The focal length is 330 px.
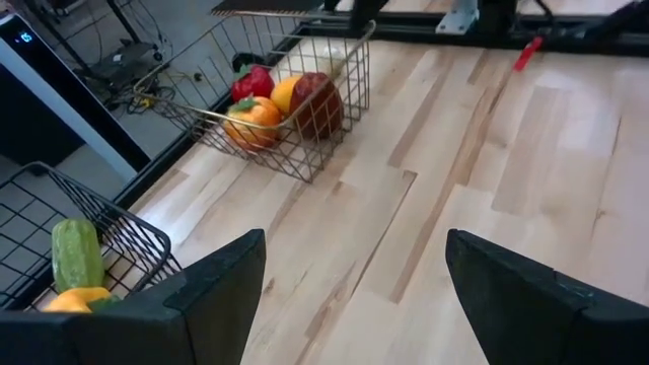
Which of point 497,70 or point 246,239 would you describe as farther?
point 497,70

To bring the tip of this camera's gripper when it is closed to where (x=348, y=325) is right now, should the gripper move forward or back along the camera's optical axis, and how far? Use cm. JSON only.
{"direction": "forward", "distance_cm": 19.3}

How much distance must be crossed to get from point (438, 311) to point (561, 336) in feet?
0.826

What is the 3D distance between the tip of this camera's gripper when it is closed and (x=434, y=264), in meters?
0.238

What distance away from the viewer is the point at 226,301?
0.076m

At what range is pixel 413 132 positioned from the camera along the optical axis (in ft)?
1.445

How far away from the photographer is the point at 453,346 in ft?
0.890

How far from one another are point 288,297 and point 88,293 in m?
0.200

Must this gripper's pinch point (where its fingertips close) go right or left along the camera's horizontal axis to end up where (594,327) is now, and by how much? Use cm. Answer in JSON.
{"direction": "right", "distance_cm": 3.4}

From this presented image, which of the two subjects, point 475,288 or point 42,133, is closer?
point 475,288

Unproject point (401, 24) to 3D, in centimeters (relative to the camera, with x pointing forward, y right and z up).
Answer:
(61.3, 13.8, 30.2)

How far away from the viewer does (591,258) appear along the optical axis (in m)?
0.289

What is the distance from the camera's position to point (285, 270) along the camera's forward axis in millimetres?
355

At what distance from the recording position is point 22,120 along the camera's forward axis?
6.511 ft

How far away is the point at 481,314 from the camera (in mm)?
86

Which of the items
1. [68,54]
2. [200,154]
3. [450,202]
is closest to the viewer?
[450,202]

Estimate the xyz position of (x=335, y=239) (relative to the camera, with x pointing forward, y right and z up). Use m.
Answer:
(0.364, 0.009, -0.060)

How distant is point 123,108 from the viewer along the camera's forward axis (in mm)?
2568

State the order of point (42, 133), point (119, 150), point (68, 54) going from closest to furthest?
point (119, 150)
point (42, 133)
point (68, 54)

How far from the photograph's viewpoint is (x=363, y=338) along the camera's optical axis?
293 mm

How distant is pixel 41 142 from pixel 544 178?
107.79 inches

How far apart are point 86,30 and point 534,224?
4.267 metres

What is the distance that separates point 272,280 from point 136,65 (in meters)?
3.299

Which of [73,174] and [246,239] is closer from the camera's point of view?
[246,239]

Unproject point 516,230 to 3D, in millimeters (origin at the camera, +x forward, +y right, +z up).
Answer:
(321, 186, -44)

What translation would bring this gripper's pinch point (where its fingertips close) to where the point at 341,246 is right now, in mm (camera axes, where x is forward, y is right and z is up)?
(247, 5, -47)

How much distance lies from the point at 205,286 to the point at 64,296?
344 mm
